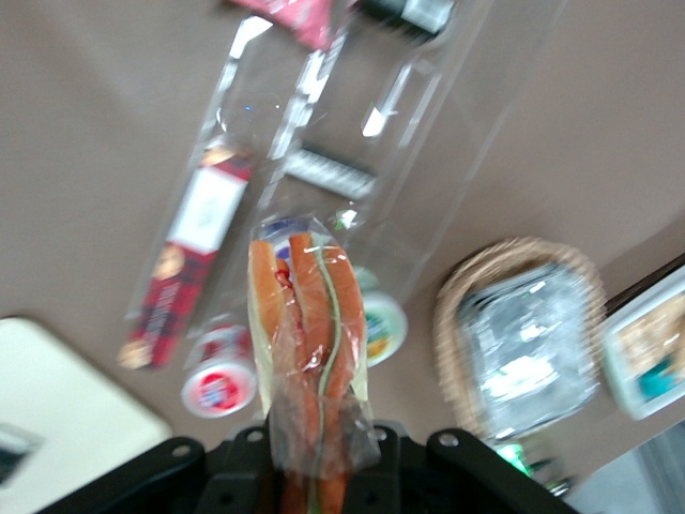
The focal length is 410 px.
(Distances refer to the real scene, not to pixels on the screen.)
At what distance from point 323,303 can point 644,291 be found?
64.1 centimetres

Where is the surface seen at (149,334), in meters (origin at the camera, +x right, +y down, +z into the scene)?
(-0.196, 0.076, 0.407)

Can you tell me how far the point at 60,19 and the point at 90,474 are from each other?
0.57 m

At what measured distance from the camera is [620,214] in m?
0.60

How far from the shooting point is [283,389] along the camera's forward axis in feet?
0.47

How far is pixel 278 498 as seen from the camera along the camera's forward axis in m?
0.11

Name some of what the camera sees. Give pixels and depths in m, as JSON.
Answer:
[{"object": "sandwich", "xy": [310, 353], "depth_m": 0.150}]

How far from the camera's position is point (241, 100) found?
455 mm

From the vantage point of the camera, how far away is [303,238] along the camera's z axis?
19.6 cm

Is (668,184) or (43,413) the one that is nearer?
(43,413)

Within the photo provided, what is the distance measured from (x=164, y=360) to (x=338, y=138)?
12.25 inches

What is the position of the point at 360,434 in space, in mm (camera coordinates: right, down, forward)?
(3, 47, 109)

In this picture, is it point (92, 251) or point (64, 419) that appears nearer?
point (92, 251)

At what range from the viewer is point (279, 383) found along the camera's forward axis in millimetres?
144

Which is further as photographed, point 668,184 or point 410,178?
point 668,184

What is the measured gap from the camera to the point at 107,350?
52.3 cm

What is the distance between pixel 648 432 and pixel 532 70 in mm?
710

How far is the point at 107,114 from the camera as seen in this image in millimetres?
435
